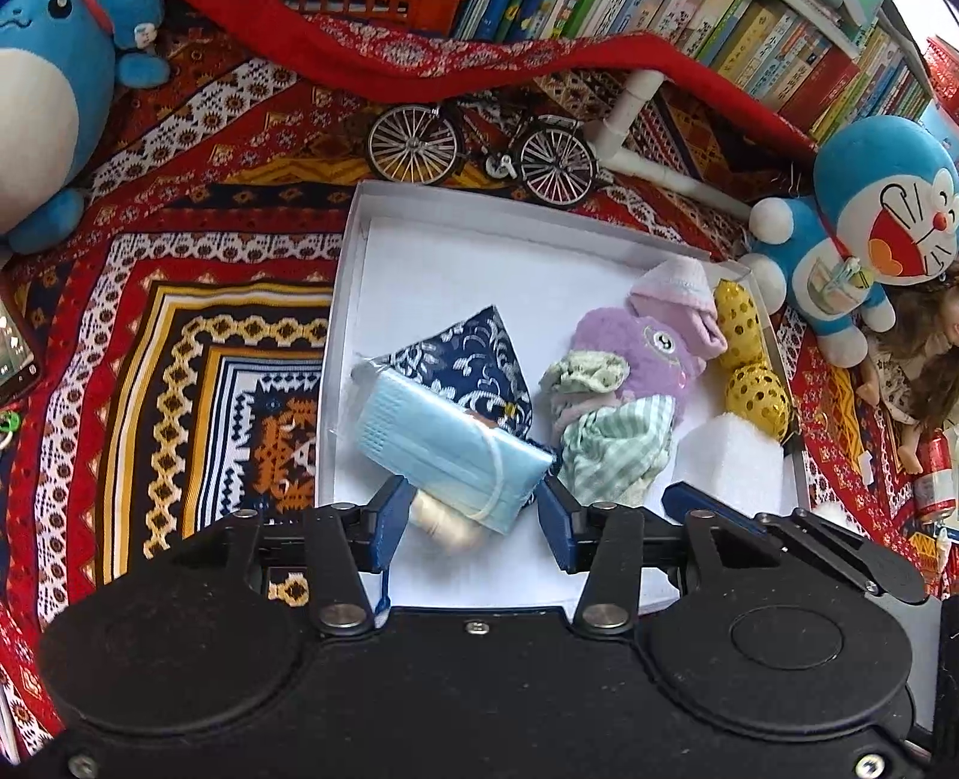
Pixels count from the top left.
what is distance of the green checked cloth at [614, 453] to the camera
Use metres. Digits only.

0.177

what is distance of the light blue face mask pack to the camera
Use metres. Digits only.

0.169

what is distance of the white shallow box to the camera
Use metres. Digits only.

0.251

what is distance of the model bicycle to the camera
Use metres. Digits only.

0.274

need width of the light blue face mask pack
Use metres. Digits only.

0.035

